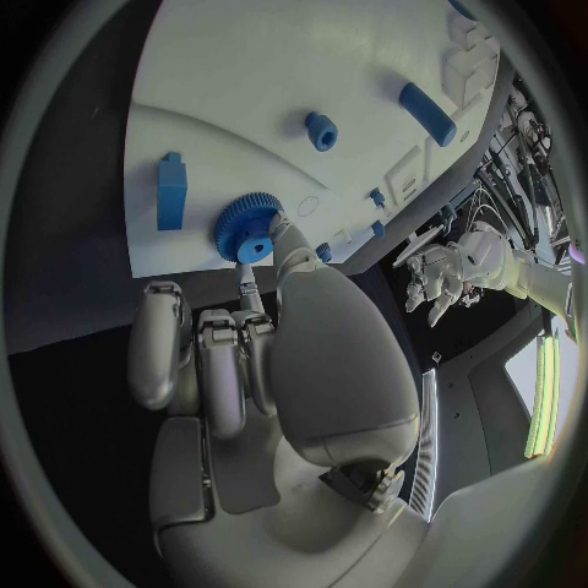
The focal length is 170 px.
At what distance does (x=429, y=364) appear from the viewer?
2.182 meters

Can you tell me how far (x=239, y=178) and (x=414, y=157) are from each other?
0.195 m

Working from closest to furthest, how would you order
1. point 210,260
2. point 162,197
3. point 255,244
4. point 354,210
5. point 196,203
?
point 162,197 < point 196,203 < point 255,244 < point 210,260 < point 354,210

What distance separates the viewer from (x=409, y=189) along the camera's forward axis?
196mm

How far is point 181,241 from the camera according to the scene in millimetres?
111

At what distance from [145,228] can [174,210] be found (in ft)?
0.162

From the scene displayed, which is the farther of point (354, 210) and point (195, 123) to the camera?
point (354, 210)

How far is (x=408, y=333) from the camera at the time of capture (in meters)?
2.364

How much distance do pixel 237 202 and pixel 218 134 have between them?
1.74 inches

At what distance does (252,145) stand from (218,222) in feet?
0.172

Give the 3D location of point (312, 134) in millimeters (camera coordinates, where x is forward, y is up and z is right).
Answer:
(63, 60, 11)

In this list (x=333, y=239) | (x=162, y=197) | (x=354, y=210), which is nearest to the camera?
(x=162, y=197)

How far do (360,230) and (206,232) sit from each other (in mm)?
255

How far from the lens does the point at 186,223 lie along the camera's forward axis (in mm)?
100

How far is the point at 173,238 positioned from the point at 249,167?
70 mm

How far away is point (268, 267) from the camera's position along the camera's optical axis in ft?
0.832

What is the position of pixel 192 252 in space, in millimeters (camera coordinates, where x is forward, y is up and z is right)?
(129, 29, -84)

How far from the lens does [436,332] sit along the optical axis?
7.004 feet

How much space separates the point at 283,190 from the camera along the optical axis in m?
0.121

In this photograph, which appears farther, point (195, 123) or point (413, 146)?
point (413, 146)

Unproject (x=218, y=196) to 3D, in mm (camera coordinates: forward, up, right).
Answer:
(98, 52, -47)

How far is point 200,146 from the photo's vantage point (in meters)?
0.064

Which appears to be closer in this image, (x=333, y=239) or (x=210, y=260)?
(x=210, y=260)
